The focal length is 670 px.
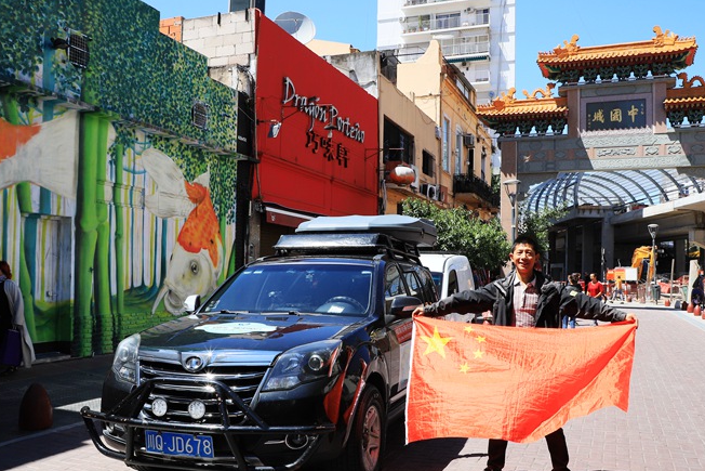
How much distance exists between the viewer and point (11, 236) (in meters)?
10.3

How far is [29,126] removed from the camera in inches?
420

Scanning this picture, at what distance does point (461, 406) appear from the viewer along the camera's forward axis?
4840 mm

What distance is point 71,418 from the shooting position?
7345mm

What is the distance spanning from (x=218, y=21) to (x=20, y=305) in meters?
11.0

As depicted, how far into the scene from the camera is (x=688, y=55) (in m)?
29.5

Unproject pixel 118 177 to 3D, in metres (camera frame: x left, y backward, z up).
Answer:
(4.31, -12.55, 1.07)

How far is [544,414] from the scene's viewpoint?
4.69 meters

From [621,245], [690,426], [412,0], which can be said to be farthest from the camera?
[412,0]

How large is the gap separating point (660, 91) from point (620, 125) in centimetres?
219

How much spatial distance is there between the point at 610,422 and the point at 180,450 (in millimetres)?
5251

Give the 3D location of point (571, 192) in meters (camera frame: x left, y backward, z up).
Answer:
(-17.40, -53.33, 3.42)

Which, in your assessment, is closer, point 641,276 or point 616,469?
point 616,469

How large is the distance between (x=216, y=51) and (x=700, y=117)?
22065 millimetres

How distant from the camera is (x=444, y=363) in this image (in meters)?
5.01

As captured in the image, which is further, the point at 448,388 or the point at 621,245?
the point at 621,245

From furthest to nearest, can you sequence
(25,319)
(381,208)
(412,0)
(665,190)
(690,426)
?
(412,0) → (665,190) → (381,208) → (25,319) → (690,426)

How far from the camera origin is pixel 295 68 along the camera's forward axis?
64.5ft

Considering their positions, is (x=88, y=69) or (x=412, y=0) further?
(x=412, y=0)

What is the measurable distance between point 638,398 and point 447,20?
74.9 m

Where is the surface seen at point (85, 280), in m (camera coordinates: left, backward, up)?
(4.59, -11.69, -0.79)

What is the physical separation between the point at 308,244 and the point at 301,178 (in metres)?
13.2

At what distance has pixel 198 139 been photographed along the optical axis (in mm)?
14923
